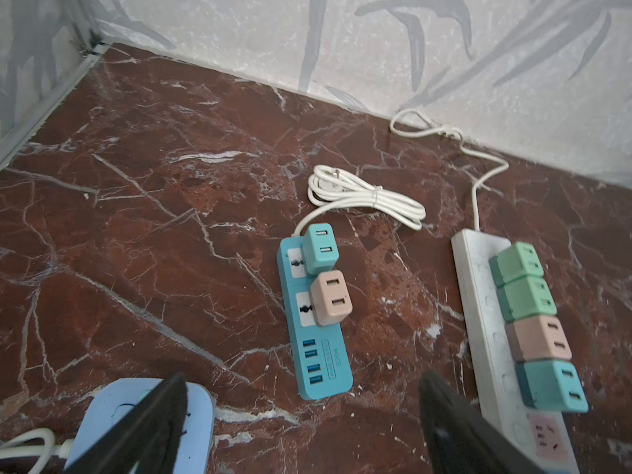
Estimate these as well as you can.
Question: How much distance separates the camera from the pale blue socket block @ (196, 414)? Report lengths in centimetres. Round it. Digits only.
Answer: 22

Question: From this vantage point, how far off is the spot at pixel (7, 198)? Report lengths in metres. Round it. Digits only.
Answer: 0.28

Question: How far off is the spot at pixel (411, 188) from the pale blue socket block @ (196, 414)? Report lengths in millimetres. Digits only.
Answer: 411

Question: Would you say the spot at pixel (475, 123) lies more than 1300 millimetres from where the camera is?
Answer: No

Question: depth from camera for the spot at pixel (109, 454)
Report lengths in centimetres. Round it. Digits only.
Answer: 6

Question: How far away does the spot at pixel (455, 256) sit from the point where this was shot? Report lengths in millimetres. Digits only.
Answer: 399

